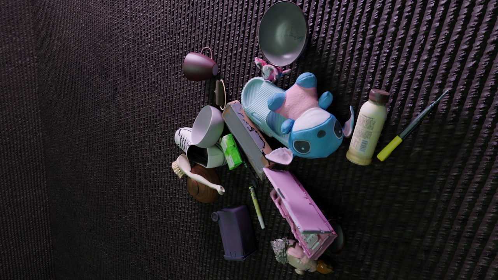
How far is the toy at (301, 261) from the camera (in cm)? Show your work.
Edge pixels: (272, 240), (327, 273)
True size ≈ 17.0 cm
Size in pixels = √((327 − 272)² + (273 − 240)²) = 64 px
Focal length ≈ 360 px
Distance from the camera = focal length × true size ÷ size in pixels = 360 × 17.0 ÷ 64 = 95.6 cm
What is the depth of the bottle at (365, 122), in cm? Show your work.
Edge pixels: (381, 90), (356, 164)
True size ≈ 16.9 cm
Size in pixels = √((381 − 356)² + (164 − 90)²) = 78 px
Distance from the camera = focal length × true size ÷ size in pixels = 360 × 16.9 ÷ 78 = 78.0 cm
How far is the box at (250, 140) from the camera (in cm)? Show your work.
Edge pixels: (227, 102), (268, 167)
True size ≈ 21.8 cm
Size in pixels = √((268 − 227)² + (167 − 102)²) = 77 px
Distance from the camera = focal length × true size ÷ size in pixels = 360 × 21.8 ÷ 77 = 101.9 cm
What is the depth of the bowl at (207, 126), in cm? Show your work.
Edge pixels: (207, 105), (207, 147)
True size ≈ 13.3 cm
Size in pixels = 147 − 105 = 42 px
Distance from the camera = focal length × true size ÷ size in pixels = 360 × 13.3 ÷ 42 = 114.0 cm
